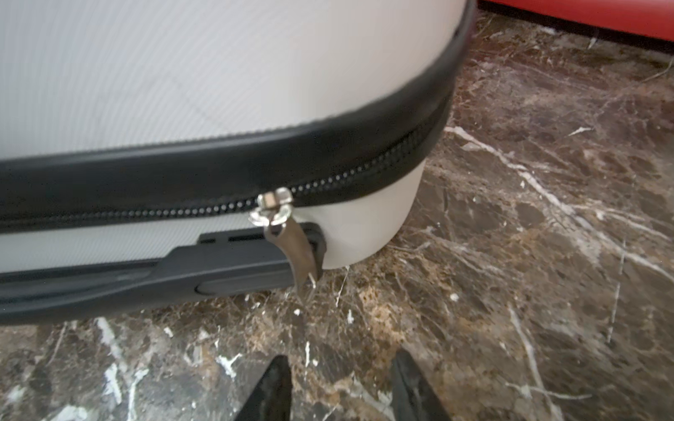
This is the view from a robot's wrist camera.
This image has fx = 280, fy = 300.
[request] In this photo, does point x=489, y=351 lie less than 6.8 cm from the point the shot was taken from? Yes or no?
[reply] No.
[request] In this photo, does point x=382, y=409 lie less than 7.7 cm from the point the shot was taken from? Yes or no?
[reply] No.
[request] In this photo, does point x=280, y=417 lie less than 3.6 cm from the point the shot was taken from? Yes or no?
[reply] No.
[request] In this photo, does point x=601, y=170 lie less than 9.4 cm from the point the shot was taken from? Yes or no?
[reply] No.
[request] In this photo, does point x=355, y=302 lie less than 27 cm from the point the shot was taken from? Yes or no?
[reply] Yes.
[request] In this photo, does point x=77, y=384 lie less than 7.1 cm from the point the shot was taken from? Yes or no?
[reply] No.
